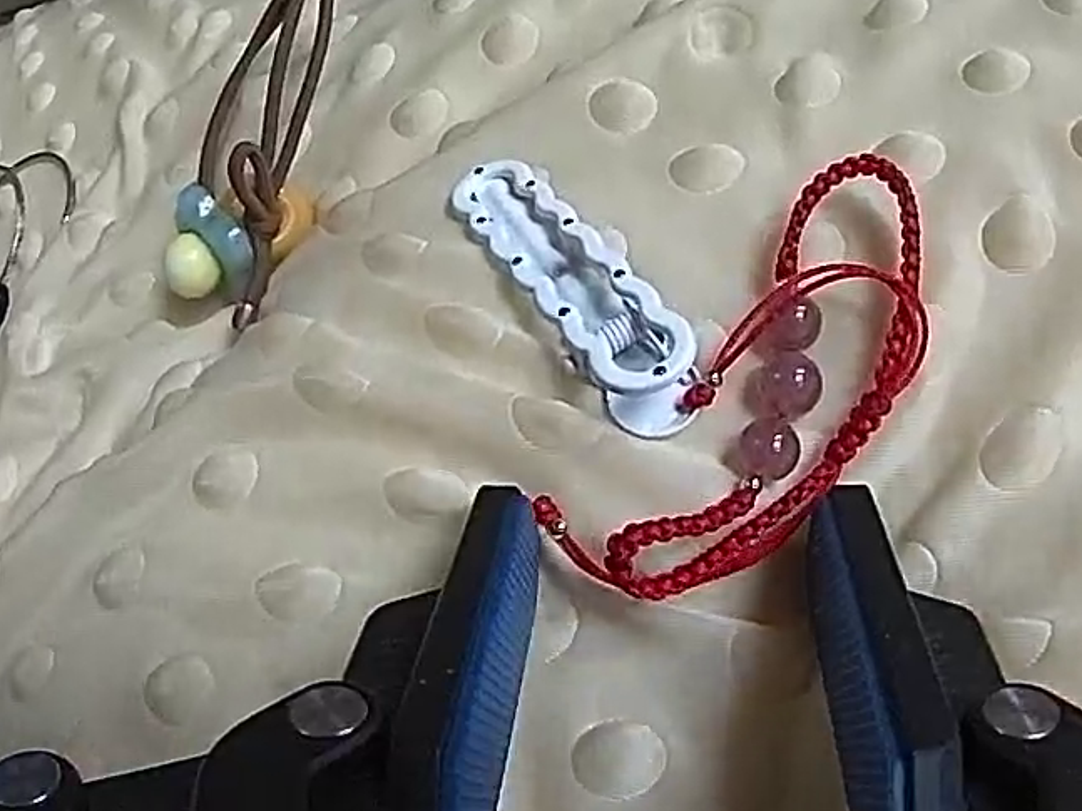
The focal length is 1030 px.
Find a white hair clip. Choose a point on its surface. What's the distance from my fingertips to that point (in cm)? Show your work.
Where the fingertips would meet: pixel (667, 538), depth ≈ 12.9 cm
White hair clip: pixel (571, 298), depth ≈ 13.6 cm
Ahead = object depth - fingertip depth = 13.6 - 12.9 = 0.7 cm
Right of the fingertips ≈ -1.3 cm
Down from the fingertips ≈ -3.1 cm
Total distance = √(ahead² + right² + down²) = √(0.7² + (-1.3)² + (-3.1)²) = 3.4 cm
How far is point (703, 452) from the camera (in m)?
0.123
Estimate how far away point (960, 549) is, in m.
0.111
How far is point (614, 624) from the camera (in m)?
0.112
